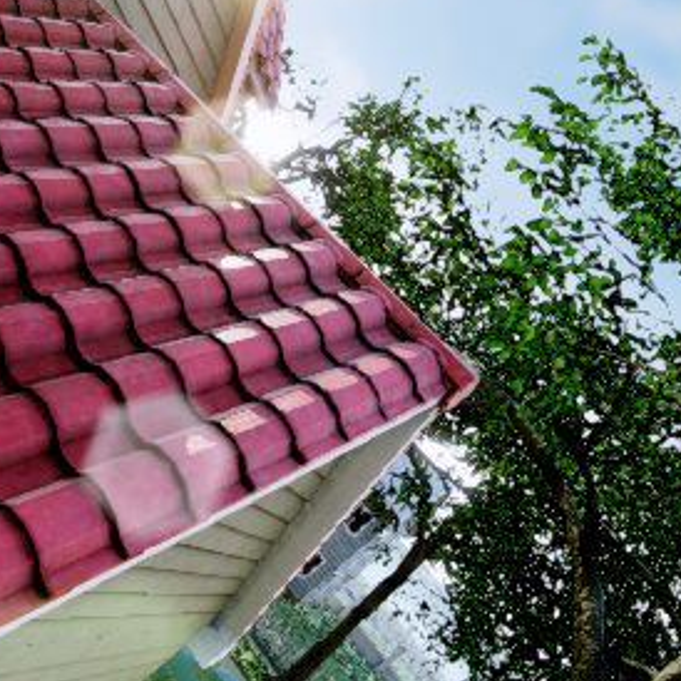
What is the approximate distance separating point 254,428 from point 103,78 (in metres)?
3.81

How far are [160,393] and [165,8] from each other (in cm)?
578

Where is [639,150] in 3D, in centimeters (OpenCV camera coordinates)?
(330, -221, 971)

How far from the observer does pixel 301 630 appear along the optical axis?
35.5 metres

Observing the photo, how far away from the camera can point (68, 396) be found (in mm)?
3890

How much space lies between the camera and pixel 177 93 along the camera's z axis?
6.83m

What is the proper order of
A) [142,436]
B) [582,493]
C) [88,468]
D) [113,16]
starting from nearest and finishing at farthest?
[88,468] < [142,436] < [113,16] < [582,493]

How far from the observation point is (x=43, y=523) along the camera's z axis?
336cm

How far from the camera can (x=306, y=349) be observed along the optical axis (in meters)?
5.25

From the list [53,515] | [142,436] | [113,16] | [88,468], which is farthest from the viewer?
[113,16]

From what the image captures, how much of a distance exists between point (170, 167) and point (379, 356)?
211 centimetres

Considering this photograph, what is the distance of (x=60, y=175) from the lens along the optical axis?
5.13 m

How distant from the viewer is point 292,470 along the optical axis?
14.7ft

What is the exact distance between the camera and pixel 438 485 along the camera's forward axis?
1653 inches

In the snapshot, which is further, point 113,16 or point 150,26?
point 150,26

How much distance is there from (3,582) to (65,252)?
7.12 feet

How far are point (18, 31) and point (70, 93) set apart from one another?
954 mm

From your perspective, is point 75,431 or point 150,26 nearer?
point 75,431

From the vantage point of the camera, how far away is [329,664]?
3537 centimetres

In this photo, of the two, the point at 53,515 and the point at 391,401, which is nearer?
the point at 53,515

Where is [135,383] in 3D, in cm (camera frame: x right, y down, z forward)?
(-113, 23, 418)

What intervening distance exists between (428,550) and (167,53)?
19.1m

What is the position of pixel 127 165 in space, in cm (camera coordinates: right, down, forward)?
(-157, -129, 557)
